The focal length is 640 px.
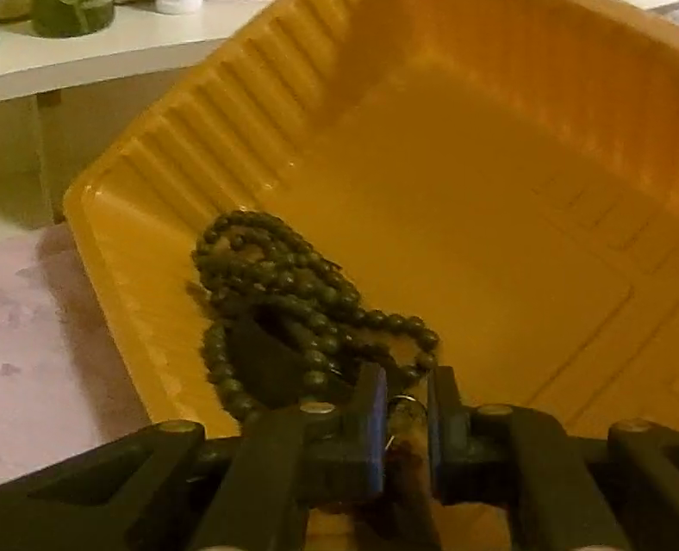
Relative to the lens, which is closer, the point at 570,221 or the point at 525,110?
the point at 570,221

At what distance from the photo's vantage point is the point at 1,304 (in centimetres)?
27.4

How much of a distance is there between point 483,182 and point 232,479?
0.679 feet

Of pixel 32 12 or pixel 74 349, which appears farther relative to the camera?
pixel 32 12

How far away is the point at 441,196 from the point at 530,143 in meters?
0.044

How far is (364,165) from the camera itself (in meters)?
0.298

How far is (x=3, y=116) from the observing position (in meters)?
0.348

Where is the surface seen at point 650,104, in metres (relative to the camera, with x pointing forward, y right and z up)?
(0.199, 0.107, 0.059)

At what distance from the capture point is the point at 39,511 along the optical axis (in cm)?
6.9

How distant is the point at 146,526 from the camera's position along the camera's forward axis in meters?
0.073

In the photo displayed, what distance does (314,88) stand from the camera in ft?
1.005

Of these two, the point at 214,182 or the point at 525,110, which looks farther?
the point at 214,182

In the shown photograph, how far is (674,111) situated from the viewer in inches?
7.49

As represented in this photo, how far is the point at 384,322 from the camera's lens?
9.45 inches

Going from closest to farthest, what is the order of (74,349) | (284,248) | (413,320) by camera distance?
(413,320) → (74,349) → (284,248)

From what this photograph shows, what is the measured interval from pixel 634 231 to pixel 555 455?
0.162 metres

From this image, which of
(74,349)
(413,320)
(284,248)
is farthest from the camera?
(284,248)

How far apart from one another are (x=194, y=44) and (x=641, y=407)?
0.257 meters

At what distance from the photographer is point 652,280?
0.209m

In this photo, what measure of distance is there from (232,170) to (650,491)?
0.265 meters

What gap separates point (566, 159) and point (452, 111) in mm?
64

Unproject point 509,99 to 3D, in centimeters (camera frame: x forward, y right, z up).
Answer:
(27.2, 7.5, 7.8)

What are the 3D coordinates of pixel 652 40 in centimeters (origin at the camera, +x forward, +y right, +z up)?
(18.0, 10.0, 7.5)
